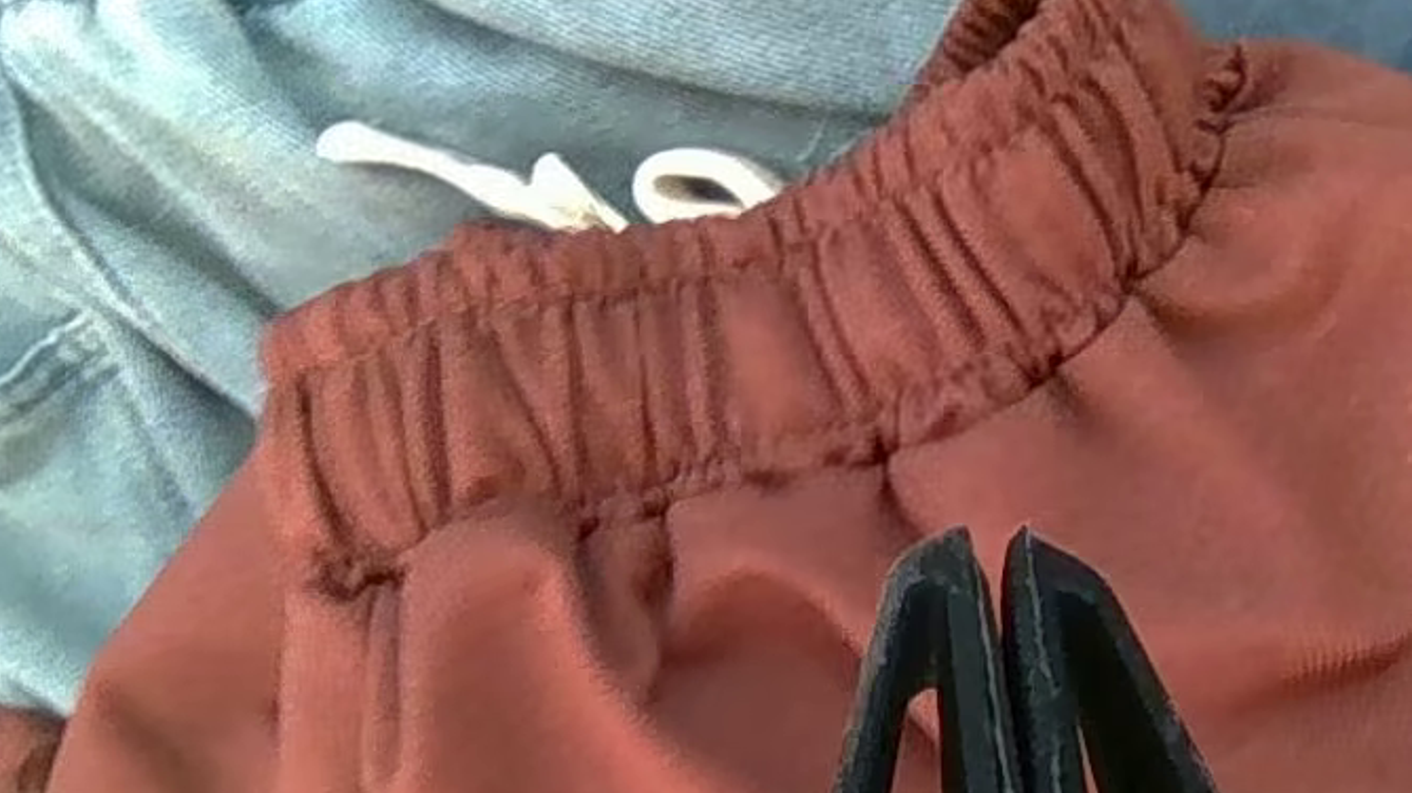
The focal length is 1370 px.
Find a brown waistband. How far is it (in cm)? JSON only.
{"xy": [589, 370], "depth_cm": 17.1}
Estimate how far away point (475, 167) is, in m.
0.234
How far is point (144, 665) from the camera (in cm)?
23.9
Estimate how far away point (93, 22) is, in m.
0.243
